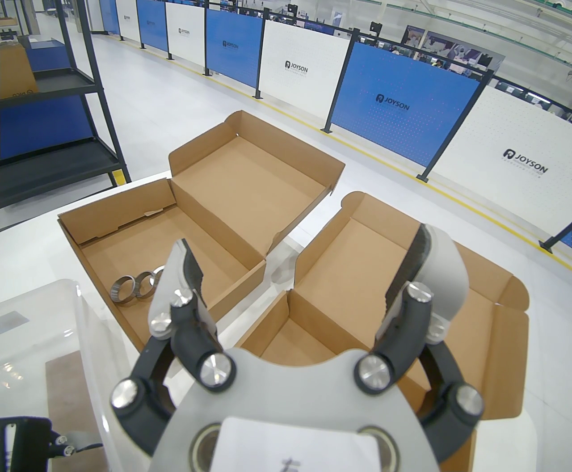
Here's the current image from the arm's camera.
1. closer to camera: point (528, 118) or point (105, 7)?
Point (528, 118)
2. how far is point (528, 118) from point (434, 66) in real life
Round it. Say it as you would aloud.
Ninety-four centimetres
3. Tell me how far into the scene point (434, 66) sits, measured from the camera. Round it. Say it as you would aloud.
One hundred ninety-eight centimetres
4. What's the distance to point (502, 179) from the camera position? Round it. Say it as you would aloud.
One hundred ninety-five centimetres
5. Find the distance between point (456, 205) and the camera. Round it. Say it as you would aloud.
Two hundred twenty-two centimetres
